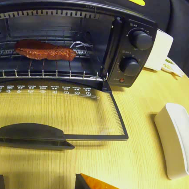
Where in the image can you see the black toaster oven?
(51, 44)

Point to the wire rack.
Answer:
[38,71]

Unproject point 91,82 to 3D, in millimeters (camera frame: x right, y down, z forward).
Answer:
(-5, -25, 282)

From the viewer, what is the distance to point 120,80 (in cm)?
28.0

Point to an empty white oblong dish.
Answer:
(180, 141)

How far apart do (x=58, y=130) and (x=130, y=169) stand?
0.134 metres

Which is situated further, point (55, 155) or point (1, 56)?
point (1, 56)

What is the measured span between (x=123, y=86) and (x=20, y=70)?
0.691 ft

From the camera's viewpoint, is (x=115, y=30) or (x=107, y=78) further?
(x=107, y=78)

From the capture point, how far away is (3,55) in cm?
27.4

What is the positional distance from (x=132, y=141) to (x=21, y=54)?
0.286m

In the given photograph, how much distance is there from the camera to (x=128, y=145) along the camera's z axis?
0.225 m

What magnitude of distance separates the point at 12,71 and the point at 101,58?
6.84 inches

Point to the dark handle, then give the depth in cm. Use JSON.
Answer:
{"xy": [33, 134], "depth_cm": 15.8}

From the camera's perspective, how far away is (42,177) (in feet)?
0.483

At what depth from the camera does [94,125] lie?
0.765ft

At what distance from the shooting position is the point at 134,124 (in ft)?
0.866

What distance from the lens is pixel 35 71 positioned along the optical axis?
0.839 ft

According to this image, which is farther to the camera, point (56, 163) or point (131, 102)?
point (131, 102)

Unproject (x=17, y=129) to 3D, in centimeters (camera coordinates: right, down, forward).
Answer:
(-9.5, 5.0, 15.5)

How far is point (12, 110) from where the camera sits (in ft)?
0.714
